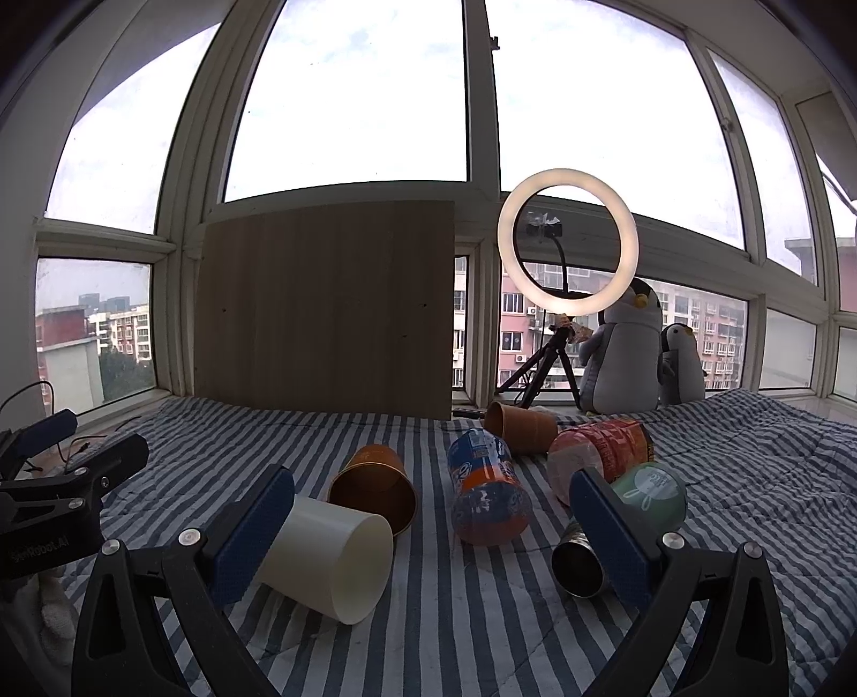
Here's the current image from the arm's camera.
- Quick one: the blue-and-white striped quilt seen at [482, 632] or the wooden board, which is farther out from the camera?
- My answer is the wooden board.
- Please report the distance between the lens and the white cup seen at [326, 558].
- Maybe 144 millimetres.
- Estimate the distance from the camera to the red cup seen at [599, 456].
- About 256 millimetres from the camera.
